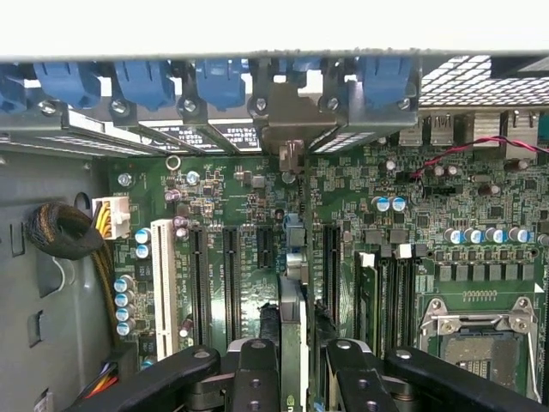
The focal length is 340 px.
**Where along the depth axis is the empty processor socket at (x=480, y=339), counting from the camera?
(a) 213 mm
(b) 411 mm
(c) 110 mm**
a

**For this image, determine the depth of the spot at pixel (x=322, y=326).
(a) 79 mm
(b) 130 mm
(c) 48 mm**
b

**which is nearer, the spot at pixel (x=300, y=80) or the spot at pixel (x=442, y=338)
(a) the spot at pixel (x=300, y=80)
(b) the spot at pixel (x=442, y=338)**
a

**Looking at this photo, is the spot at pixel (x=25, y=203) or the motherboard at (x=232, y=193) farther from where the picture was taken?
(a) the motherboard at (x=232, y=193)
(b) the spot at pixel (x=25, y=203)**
a

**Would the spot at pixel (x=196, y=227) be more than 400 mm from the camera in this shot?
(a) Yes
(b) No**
b

